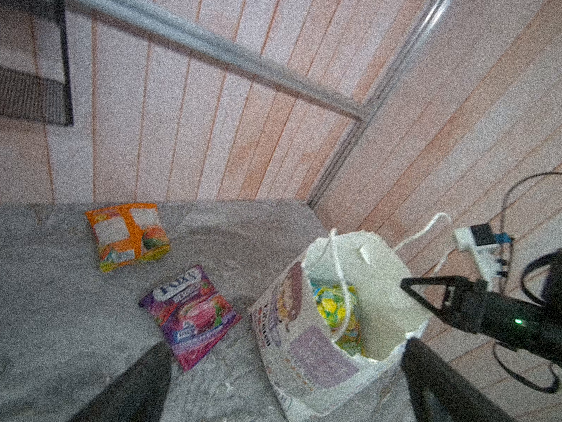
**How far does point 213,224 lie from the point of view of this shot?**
24.9 inches

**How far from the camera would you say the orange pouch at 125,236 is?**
18.3 inches

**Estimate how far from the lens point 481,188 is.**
22.7 inches

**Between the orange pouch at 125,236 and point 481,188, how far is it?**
32.1 inches

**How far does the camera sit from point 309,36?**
21.1 inches

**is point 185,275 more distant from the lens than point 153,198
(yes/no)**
No

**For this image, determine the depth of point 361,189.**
32.1 inches

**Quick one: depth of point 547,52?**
19.2 inches

